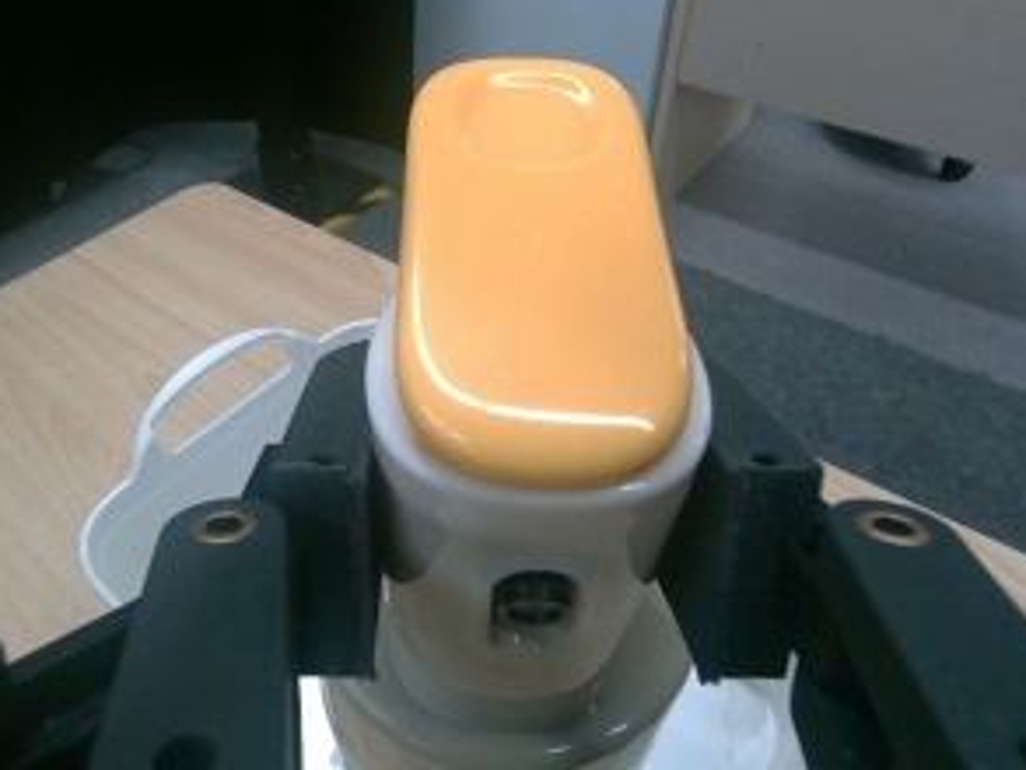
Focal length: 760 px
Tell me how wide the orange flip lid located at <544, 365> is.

Approx. 1.1 in

